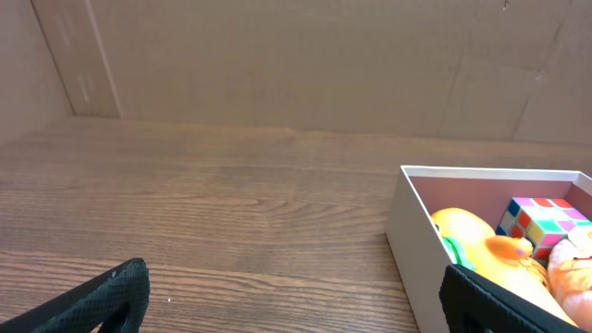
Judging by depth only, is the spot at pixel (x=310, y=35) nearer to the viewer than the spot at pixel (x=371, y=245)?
No
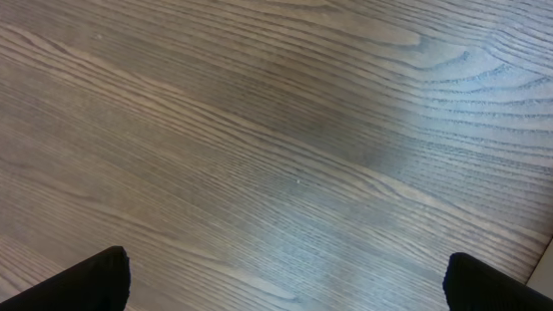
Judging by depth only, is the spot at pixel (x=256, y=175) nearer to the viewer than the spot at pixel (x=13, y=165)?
Yes
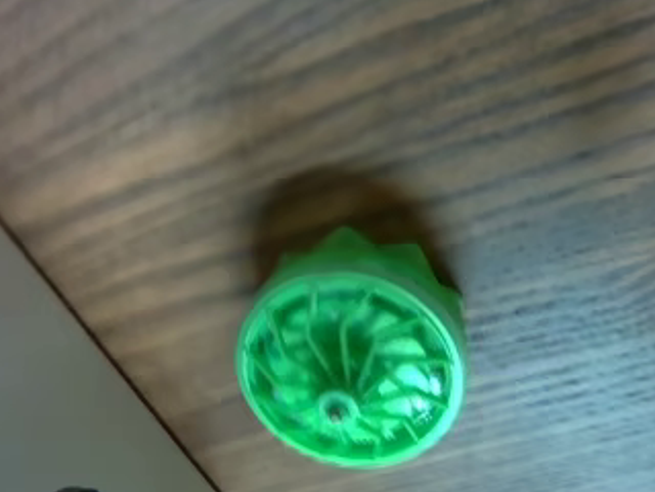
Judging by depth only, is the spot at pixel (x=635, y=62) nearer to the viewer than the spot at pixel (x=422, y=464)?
Yes
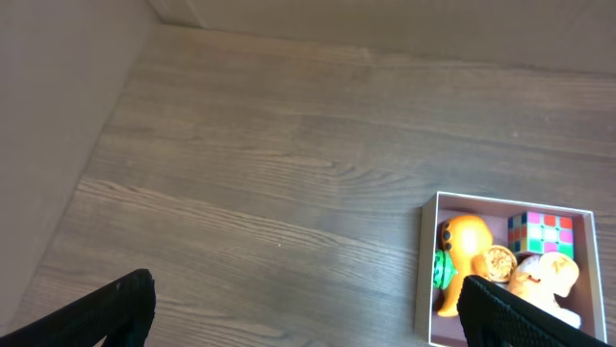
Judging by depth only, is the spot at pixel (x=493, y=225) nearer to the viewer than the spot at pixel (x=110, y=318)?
No
